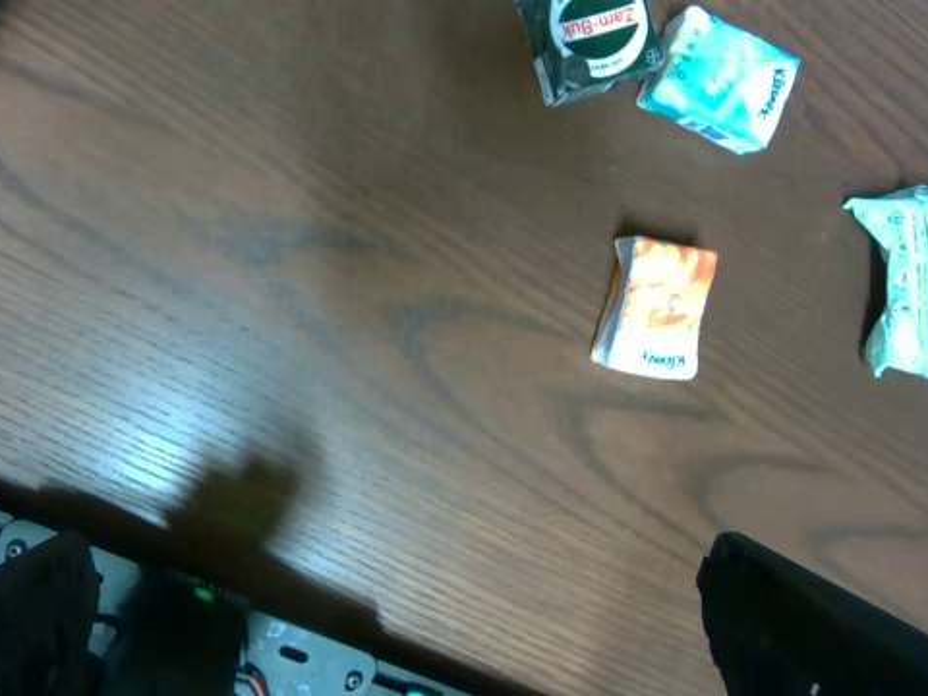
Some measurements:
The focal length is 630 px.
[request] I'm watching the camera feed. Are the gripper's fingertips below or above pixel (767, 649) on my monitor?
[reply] above
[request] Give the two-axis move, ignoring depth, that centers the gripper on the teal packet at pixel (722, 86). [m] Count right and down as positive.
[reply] [0.178, -0.052]
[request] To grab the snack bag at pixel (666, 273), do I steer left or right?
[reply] right
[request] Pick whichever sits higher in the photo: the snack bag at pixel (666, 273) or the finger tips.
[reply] the snack bag at pixel (666, 273)
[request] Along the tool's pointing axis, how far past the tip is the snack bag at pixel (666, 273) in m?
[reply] 0.250
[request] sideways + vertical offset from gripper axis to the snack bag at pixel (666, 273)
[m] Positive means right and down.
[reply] [0.147, 0.039]
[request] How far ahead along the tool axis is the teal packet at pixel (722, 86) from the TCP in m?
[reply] 0.296
